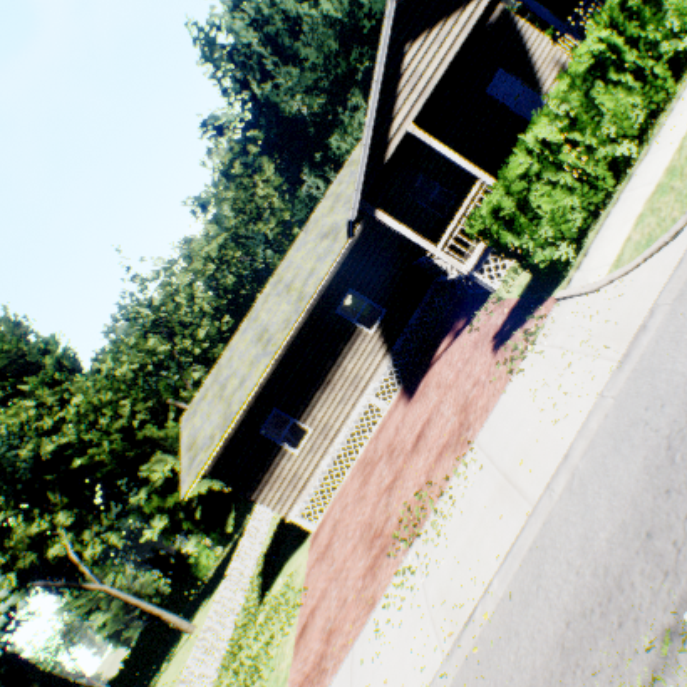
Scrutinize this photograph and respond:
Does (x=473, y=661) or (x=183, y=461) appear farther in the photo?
(x=183, y=461)

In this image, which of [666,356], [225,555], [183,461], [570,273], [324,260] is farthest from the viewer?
[225,555]

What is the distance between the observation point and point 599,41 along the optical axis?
960cm

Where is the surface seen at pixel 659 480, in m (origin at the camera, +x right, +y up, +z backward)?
(2.96, -1.27, -4.78)

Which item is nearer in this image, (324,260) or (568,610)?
(568,610)

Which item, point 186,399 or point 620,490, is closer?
point 620,490

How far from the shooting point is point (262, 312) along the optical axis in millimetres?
22799

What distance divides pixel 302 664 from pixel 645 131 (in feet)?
44.4

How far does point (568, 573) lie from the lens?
5.40 metres

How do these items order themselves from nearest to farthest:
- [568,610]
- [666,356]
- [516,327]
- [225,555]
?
[568,610]
[666,356]
[516,327]
[225,555]

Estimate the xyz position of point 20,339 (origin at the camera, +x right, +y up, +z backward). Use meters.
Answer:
(-23.35, 0.65, -43.53)

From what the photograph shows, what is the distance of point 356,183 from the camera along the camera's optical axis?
1366cm

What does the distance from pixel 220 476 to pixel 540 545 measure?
50.9ft

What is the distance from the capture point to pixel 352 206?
45.0ft

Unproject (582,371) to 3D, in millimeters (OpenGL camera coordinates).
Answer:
(3391, -380, -7245)

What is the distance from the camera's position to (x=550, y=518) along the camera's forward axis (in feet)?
20.3

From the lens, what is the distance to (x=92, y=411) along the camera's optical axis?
137 feet

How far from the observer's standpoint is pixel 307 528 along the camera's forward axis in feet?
66.6

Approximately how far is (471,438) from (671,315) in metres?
4.95

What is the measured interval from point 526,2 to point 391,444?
1338cm

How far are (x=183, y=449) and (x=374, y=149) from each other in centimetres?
1383

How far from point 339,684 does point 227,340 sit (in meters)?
53.3

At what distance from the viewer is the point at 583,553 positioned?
17.5ft
